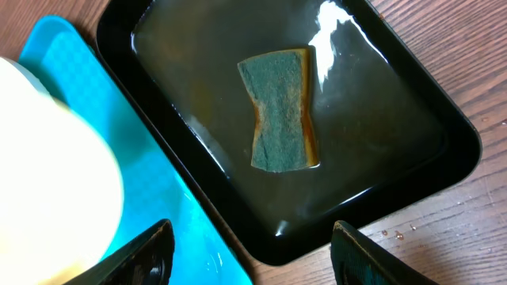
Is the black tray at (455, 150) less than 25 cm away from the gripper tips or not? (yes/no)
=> Yes.
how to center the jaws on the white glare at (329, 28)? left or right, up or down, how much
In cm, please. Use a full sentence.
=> Pointing the fingers straight at the white glare at (329, 28) calls for a shift of 5.8 cm to the right and 6.8 cm up.
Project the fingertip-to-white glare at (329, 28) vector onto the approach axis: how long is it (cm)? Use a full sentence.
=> Depth-wise, along the approach, the white glare at (329, 28) lies in front of the fingers by 14.0 cm.
